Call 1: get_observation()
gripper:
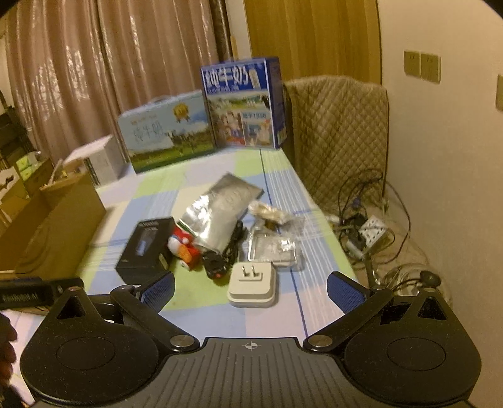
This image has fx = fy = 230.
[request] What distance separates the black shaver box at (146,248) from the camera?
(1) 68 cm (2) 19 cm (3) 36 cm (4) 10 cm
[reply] 3
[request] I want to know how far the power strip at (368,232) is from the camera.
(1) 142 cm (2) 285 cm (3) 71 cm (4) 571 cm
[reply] 3
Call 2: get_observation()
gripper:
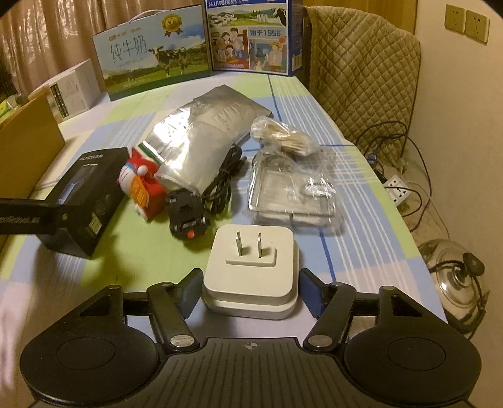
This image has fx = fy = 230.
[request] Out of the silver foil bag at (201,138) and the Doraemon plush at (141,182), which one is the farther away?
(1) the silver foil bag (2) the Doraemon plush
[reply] 1
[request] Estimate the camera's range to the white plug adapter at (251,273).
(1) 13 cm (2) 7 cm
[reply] 1
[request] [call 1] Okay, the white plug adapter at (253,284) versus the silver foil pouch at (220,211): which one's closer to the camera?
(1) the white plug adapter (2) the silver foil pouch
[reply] 1
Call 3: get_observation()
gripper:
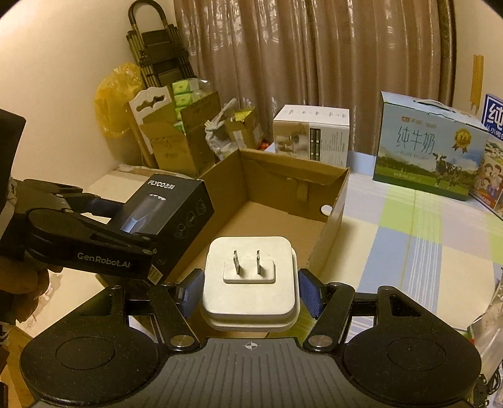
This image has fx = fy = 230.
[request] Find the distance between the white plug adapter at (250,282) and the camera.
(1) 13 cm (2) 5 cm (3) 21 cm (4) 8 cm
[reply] 1
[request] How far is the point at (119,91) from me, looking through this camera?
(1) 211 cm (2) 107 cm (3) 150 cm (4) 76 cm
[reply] 2
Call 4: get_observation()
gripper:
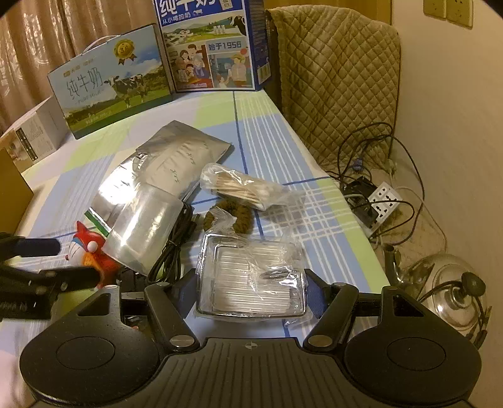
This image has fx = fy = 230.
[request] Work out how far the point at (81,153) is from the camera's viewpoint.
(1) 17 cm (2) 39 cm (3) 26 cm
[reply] 2
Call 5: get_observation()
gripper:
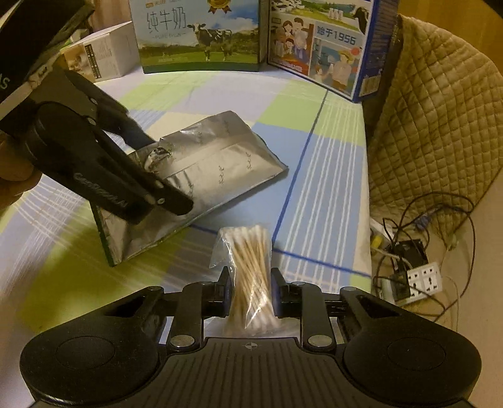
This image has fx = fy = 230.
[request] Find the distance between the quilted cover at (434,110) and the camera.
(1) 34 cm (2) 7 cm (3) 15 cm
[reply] 1
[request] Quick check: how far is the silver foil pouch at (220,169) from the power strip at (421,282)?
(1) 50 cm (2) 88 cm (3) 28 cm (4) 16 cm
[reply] 1
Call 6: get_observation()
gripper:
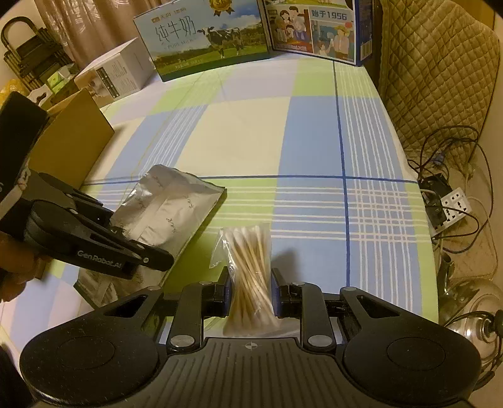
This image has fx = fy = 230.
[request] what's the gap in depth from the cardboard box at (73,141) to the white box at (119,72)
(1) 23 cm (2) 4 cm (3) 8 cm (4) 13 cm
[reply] 4
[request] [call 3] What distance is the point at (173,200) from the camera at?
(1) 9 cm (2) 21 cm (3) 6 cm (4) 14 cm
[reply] 2
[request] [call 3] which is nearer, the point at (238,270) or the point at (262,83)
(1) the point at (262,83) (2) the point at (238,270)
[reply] 2
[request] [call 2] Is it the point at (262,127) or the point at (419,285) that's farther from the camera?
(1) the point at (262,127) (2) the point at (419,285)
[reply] 1
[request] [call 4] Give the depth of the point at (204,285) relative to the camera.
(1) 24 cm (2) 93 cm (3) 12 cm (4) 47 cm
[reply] 3
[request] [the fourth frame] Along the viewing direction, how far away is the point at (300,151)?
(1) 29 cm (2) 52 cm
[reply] 1
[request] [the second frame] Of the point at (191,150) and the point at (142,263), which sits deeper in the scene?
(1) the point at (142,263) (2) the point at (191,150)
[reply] 2
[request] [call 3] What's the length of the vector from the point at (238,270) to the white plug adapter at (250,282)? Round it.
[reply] 1 cm
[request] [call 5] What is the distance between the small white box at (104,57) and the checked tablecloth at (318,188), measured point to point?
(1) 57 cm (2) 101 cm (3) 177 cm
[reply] 1
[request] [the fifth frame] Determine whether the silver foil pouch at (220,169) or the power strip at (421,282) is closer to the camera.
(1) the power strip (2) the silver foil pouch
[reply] 2
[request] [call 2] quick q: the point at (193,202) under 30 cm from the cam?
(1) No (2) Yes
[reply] 2
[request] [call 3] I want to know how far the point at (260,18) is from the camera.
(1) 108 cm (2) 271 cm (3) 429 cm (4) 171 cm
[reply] 1
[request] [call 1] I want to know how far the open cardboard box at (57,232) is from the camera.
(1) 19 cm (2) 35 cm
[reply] 2
